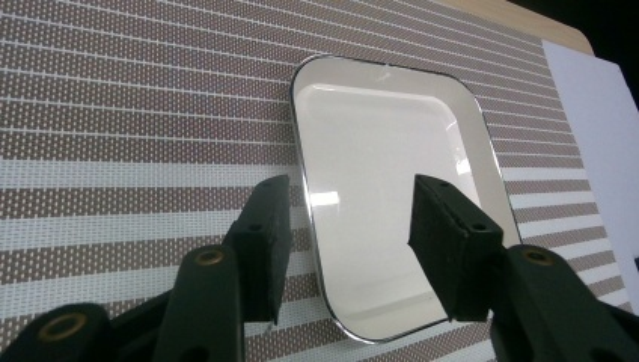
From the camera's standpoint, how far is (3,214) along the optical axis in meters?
0.117

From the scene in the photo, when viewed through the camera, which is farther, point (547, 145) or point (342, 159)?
point (547, 145)

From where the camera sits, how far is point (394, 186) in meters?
0.202

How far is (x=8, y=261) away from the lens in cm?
11.4

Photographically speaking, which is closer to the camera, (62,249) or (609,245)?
(62,249)

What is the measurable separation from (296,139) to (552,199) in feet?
0.807

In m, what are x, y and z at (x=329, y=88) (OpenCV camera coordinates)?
(0.006, -0.057, 0.199)

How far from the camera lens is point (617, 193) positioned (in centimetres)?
34.0

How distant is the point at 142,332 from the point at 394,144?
7.00 inches

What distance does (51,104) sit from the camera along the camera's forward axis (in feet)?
0.434

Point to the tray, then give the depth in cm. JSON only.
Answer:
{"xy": [385, 187], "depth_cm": 19.8}

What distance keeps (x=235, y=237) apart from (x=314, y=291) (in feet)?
0.322

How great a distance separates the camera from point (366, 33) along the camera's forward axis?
23.2cm

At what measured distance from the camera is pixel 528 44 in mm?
343

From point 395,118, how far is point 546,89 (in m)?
0.221

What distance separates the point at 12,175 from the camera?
0.395 ft

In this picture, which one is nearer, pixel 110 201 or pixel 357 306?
pixel 110 201

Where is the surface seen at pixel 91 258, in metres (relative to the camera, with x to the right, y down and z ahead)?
(-0.088, 0.030, 0.124)
